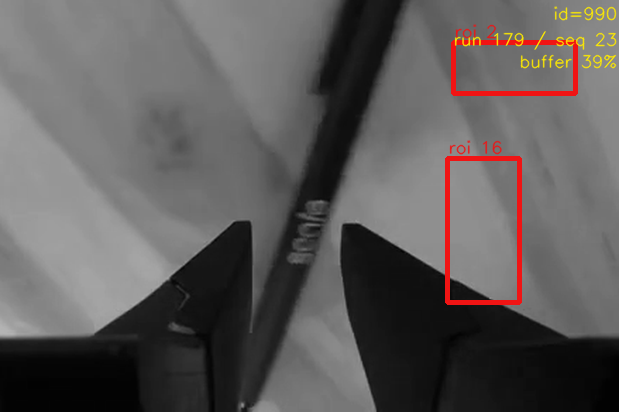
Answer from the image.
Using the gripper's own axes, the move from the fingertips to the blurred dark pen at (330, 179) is 0.8 centimetres to the right, 1.3 centimetres up and 0.7 centimetres forward.
